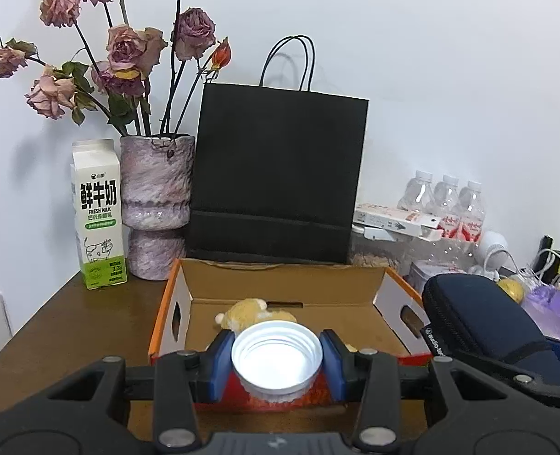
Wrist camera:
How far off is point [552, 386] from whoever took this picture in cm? Point [552, 386] lies at roughly 9.0 centimeters from the camera.
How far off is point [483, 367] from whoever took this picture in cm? Point [483, 367] lies at roughly 12.5 centimeters from the camera.
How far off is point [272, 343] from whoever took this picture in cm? Point [272, 343] lies at roughly 12.9 centimeters from the camera.
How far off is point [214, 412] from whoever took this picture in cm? Point [214, 412] lies at roughly 29.5 centimeters from the camera.
